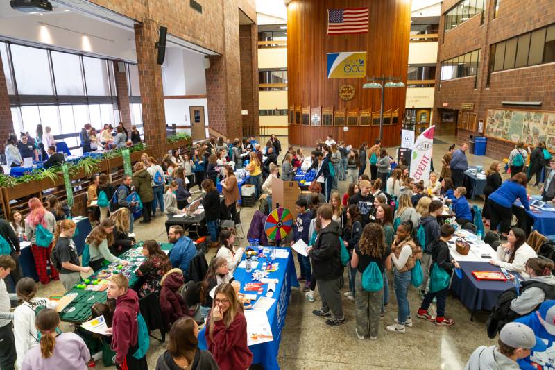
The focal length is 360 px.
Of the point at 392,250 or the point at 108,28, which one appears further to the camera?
the point at 108,28

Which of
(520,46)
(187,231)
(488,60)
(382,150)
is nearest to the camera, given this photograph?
(187,231)

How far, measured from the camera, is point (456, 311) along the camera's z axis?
5.54 meters

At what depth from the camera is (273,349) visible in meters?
3.90

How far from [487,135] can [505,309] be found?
60.8 feet

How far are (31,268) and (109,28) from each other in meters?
15.6

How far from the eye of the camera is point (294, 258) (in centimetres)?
735

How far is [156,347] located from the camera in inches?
192

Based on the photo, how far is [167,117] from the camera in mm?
23172

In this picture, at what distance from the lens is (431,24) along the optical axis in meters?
30.1

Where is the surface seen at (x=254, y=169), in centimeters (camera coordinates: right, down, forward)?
(-73, -48, 1116)

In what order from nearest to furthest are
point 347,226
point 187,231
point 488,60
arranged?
point 347,226 < point 187,231 < point 488,60

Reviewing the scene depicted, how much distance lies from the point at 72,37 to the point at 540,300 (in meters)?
18.7

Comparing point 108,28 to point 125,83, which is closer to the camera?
point 108,28

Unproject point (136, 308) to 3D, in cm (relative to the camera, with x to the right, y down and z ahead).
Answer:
(-148, 129, 373)

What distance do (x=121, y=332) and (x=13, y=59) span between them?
54.2ft

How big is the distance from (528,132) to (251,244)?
15.2 m

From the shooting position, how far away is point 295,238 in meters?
6.08

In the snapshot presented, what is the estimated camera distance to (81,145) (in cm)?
1517

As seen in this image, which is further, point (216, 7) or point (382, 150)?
point (216, 7)

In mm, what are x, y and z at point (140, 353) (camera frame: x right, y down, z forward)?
(-1475, 1814, 3834)

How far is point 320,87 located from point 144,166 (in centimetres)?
1384

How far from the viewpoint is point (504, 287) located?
500 centimetres
